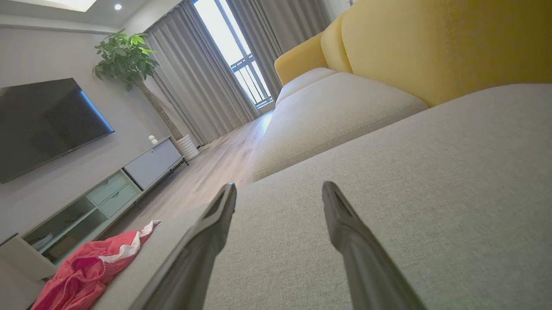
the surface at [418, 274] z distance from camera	17.2 cm
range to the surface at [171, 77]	366.2 cm
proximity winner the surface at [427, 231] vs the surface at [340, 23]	the surface at [427, 231]
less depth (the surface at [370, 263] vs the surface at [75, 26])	the surface at [370, 263]
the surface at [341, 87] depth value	96.6 cm
